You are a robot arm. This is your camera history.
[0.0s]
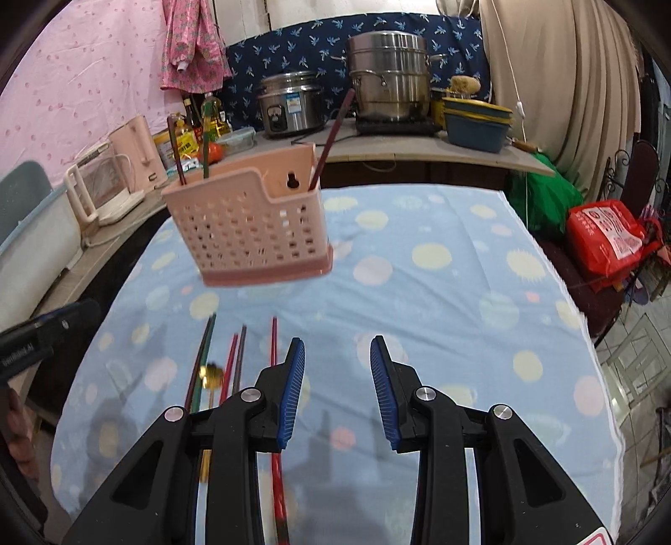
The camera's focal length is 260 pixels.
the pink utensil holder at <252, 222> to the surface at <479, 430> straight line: 26.6 cm
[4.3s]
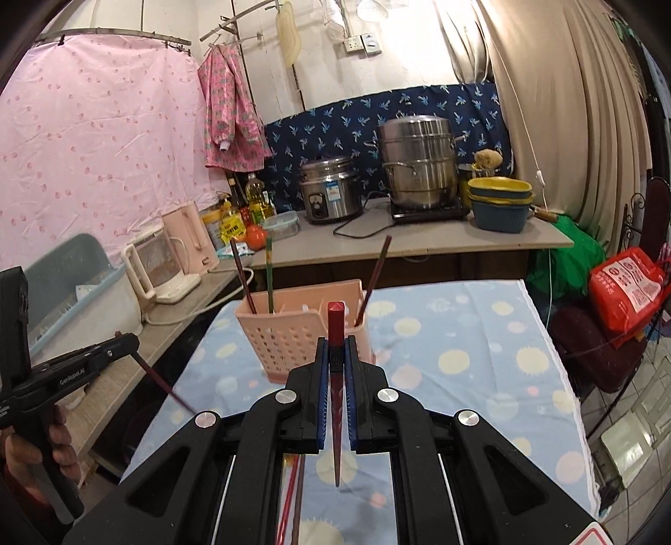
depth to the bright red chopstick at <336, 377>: 11.5 cm
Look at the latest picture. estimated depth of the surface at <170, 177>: 88.8 cm
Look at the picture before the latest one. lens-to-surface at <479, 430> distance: 6.2 cm
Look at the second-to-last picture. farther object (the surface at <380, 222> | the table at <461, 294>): The surface at <380, 222>
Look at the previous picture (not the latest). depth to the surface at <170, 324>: 28.2 cm
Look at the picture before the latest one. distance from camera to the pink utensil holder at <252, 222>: 26.4 cm
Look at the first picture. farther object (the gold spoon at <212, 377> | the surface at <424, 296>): The surface at <424, 296>
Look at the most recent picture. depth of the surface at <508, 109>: 68.8 cm
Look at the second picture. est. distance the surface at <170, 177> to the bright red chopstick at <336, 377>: 116.5 cm
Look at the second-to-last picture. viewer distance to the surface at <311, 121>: 82.9 cm
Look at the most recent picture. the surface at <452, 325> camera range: 43.7 cm
